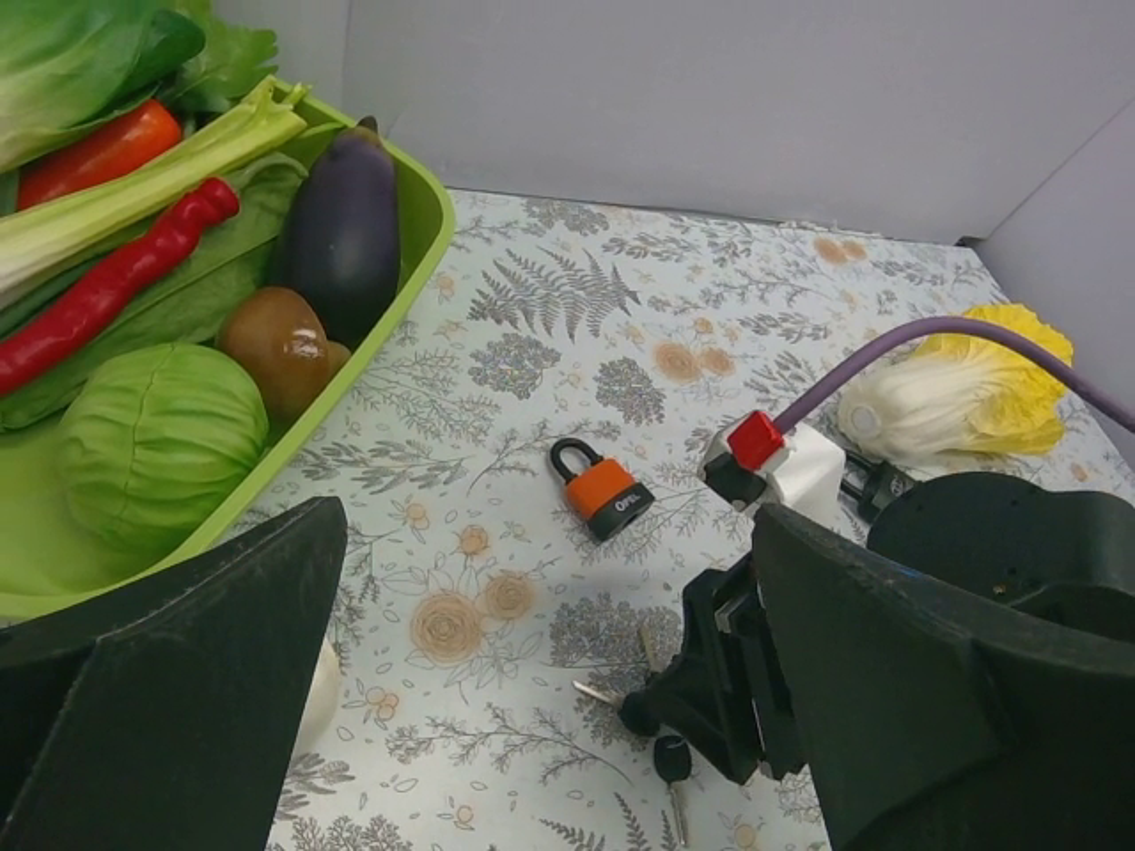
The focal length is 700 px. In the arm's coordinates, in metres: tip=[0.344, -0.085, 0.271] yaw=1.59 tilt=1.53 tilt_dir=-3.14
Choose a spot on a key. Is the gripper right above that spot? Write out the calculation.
Key: pixel (671, 752)
Spot straight below the gripper: (378, 760)
Offset right in the picture ~ 0.157 m
Offset up in the picture ~ 0.015 m
Picture right, in the arm's axes = (cos(yaw), sin(yaw)) = (cos(1.59), sin(1.59)) = (-0.019, 1.000)
Picture up, in the arm's axes = (-sin(yaw), cos(yaw)) = (-1.000, -0.019)
Move = offset right * picture right + offset up * picture up = 0.157 * (-0.019, 1.000) + 0.015 * (-1.000, -0.019) = (-0.018, 0.157) m
Goal = tip + move = (0.344, -0.085) + (-0.018, 0.157) = (0.326, 0.072) m
Distance to move = sqrt((-0.018)**2 + 0.157**2) = 0.158 m
Lined up (within 0.02 m)? 0.158 >= 0.02, so no
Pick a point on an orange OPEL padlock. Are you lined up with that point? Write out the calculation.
Orange OPEL padlock: pixel (605, 495)
Spot straight below the gripper: (378, 760)
Offset right in the picture ~ 0.113 m
Offset up in the picture ~ 0.159 m
Picture right, in the arm's axes = (cos(yaw), sin(yaw)) = (cos(1.59), sin(1.59)) = (-0.019, 1.000)
Picture up, in the arm's axes = (-sin(yaw), cos(yaw)) = (-1.000, -0.019)
Move = offset right * picture right + offset up * picture up = 0.113 * (-0.019, 1.000) + 0.159 * (-1.000, -0.019) = (-0.161, 0.110) m
Goal = tip + move = (0.344, -0.085) + (-0.161, 0.110) = (0.183, 0.025) m
Distance to move = sqrt((-0.161)**2 + 0.110**2) = 0.195 m
Lined up (within 0.02 m)? 0.195 >= 0.02, so no
